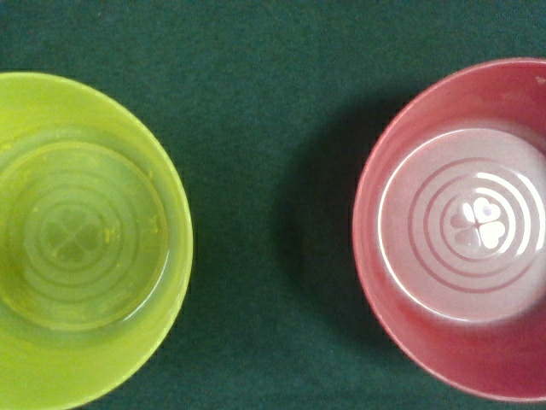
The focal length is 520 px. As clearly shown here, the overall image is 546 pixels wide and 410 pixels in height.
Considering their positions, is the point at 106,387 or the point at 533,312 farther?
the point at 533,312

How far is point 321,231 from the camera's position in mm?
227

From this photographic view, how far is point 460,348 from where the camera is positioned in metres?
0.21

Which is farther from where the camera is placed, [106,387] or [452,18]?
[452,18]

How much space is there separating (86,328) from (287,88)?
13.5 cm

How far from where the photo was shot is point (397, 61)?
226 mm

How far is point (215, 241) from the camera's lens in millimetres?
227

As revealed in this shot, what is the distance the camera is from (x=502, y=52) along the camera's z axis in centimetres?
22.6

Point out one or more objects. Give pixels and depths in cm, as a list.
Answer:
- pink-red bowl [464,225]: 22.2 cm
- yellow bowl [81,243]: 22.6 cm

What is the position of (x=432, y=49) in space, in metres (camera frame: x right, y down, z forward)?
(0.068, -0.068, 0.226)

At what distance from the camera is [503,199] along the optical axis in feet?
0.73

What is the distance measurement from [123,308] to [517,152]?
0.594 feet

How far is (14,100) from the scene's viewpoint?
195mm

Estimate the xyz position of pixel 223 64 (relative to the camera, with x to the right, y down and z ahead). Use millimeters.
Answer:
(-22, -61, 226)

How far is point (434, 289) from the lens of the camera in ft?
0.73

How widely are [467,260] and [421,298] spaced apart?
2.5 centimetres

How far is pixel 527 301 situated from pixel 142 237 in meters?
0.17

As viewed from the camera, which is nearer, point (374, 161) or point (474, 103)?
point (374, 161)
